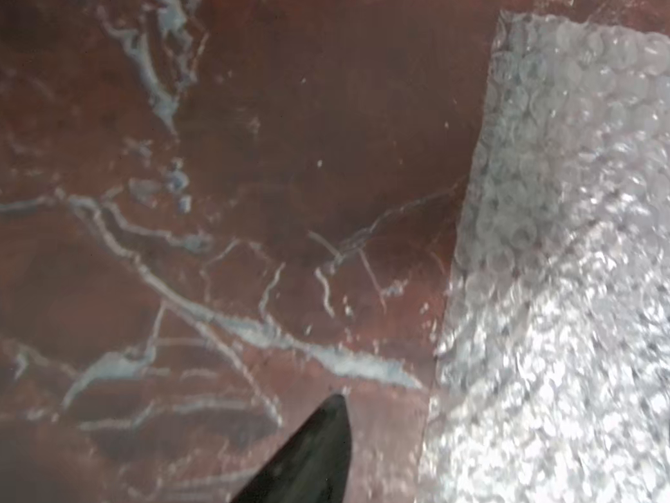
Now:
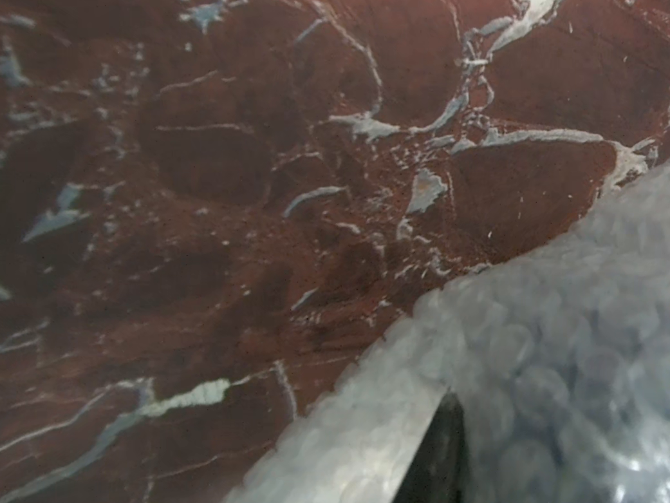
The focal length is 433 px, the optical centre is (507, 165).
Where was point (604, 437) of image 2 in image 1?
moved
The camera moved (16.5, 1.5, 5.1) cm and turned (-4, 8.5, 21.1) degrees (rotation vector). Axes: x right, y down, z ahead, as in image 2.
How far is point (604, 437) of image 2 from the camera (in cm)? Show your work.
Match in image 1: it moved, so can't triangulate
Depth ≈ 6.3 cm
